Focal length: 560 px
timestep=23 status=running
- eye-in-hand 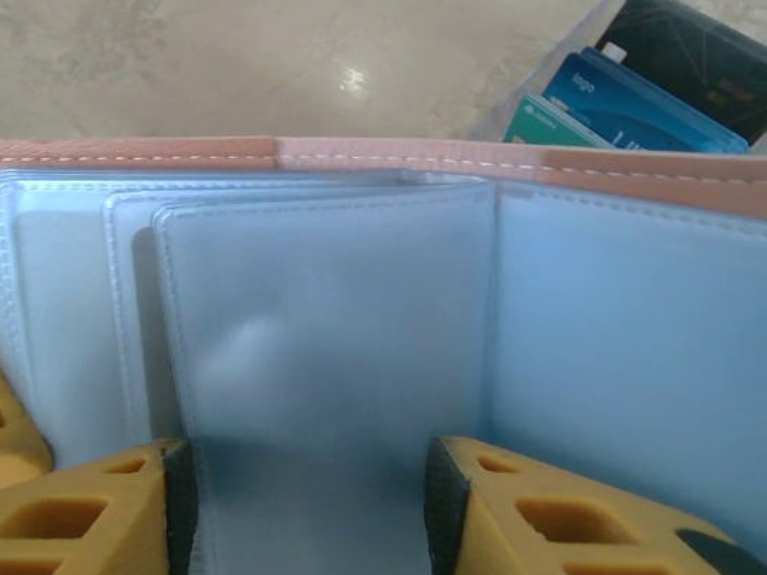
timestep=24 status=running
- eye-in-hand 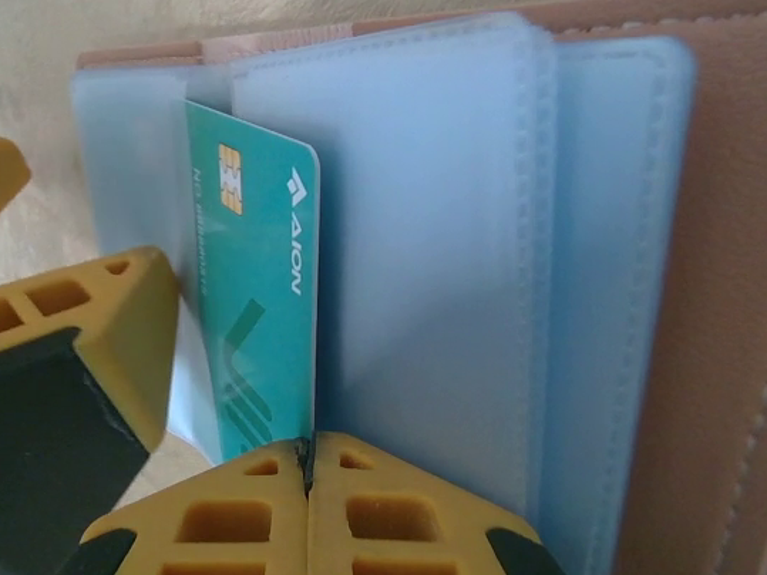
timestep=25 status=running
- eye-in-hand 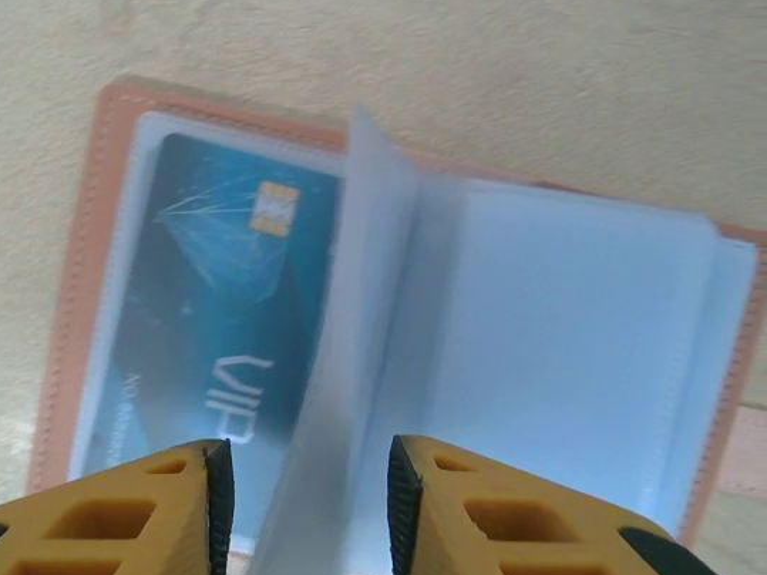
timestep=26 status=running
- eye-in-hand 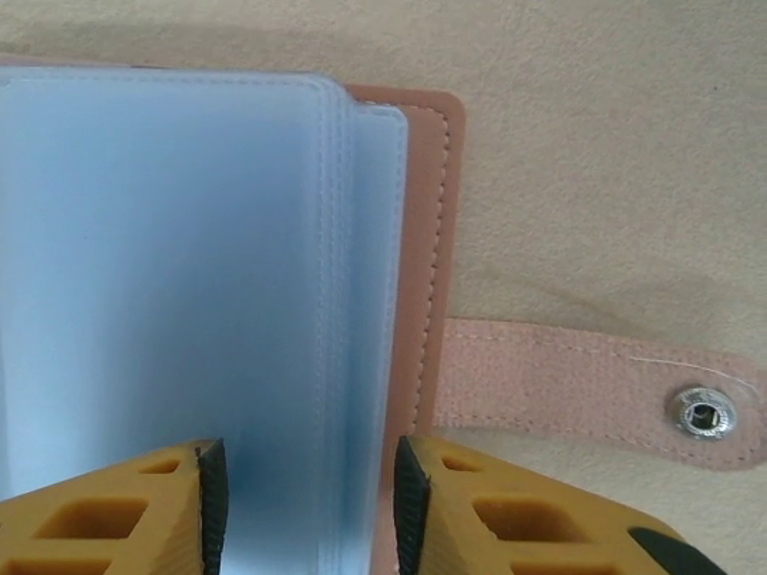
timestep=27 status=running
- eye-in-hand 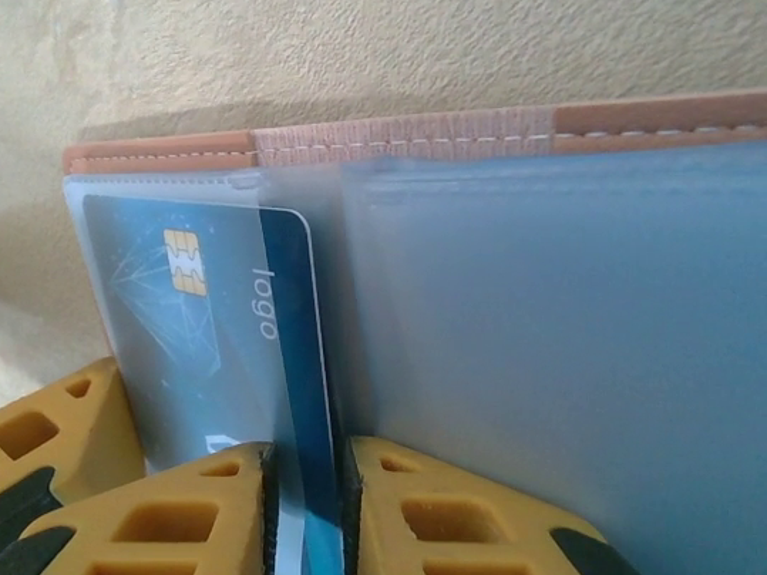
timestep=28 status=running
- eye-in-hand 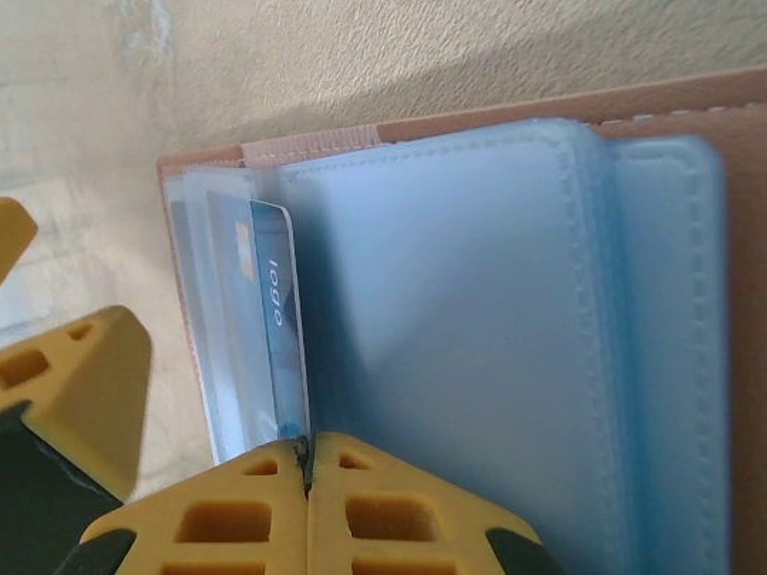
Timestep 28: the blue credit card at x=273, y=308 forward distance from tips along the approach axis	1.6 centimeters
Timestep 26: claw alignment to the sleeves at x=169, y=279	left by 2.5 centimeters, then up by 2.5 centimeters
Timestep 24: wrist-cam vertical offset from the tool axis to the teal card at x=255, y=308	up by 2.2 centimeters
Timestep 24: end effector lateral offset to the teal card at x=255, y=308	left by 1.0 centimeters
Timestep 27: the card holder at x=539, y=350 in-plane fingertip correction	right by 2.6 centimeters, then up by 3.4 centimeters
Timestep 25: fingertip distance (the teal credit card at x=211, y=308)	4.5 centimeters
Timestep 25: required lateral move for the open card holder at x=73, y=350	left
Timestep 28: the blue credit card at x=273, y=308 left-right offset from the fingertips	left by 0.7 centimeters
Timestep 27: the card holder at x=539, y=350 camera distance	6.5 centimeters
